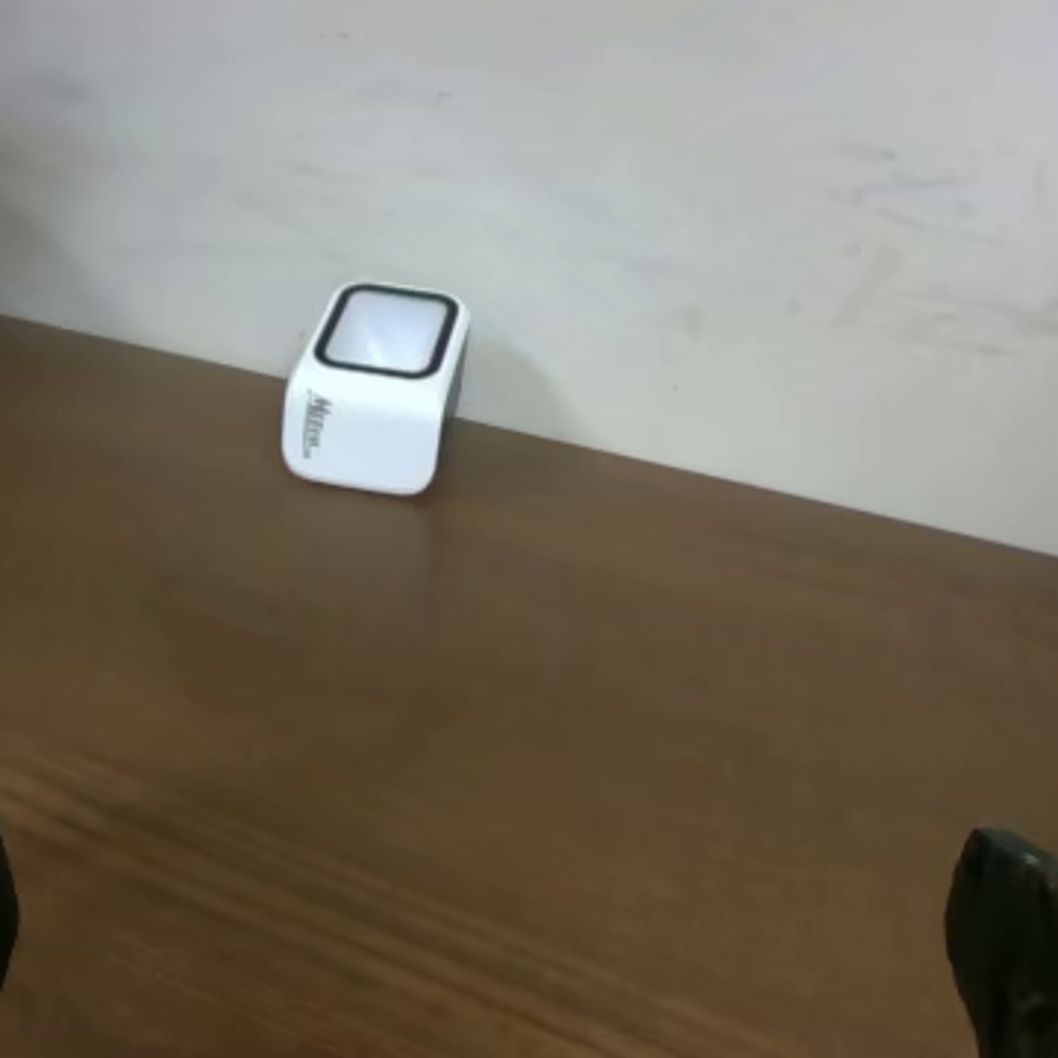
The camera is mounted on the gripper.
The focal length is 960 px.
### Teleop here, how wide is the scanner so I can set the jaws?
9.4 cm.

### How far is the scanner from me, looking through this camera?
53.2 cm.

